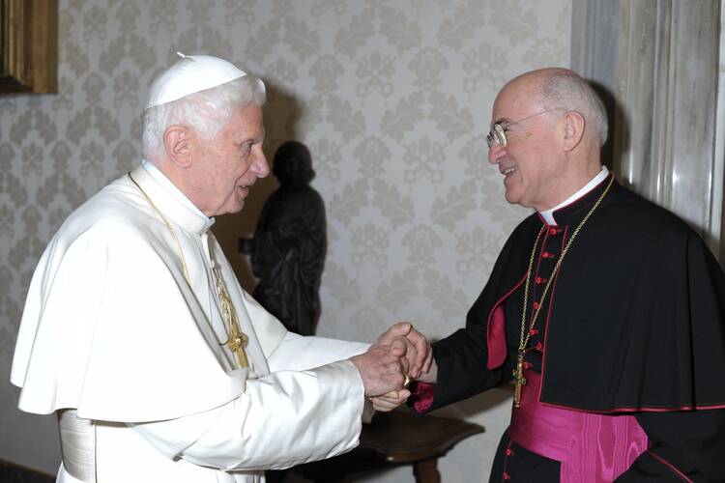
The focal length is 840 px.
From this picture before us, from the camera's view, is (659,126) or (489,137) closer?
(489,137)

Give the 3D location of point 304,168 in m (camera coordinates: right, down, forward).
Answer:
(-0.29, -0.36, 4.16)

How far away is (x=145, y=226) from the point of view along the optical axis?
2236 millimetres

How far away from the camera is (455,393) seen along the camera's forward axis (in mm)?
2721

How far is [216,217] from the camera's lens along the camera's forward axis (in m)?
4.42

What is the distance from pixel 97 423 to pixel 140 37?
3.16m

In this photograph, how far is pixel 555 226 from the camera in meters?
2.51

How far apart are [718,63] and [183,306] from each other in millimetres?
2277

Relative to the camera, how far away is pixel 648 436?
218 centimetres

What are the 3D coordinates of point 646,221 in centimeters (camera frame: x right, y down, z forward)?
(78, -5, 229)

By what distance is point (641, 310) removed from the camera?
7.22ft

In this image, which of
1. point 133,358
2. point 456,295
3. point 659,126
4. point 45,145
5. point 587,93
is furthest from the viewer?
point 45,145

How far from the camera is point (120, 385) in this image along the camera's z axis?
6.46 ft

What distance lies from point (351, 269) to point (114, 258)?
2.18 m

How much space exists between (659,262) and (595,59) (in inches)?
54.2

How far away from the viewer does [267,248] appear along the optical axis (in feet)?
13.2

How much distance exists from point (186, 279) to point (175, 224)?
0.57 feet

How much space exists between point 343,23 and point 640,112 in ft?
5.19

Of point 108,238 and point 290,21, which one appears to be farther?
point 290,21

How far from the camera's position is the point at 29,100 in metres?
5.32

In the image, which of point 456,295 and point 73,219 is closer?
point 73,219

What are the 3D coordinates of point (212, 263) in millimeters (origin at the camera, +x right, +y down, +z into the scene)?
(-449, 65, 2498)

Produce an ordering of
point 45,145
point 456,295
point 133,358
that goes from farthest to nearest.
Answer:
point 45,145 > point 456,295 > point 133,358
